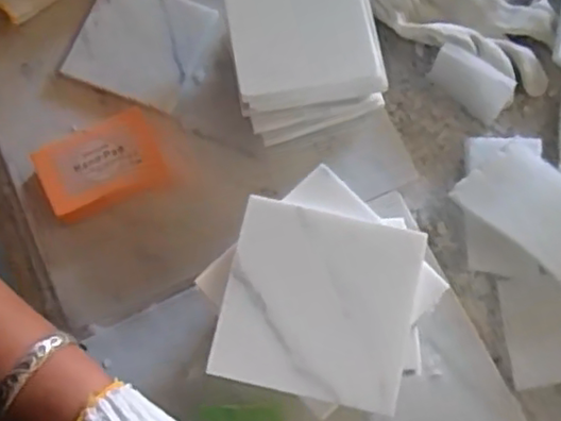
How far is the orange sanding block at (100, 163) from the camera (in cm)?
54.2
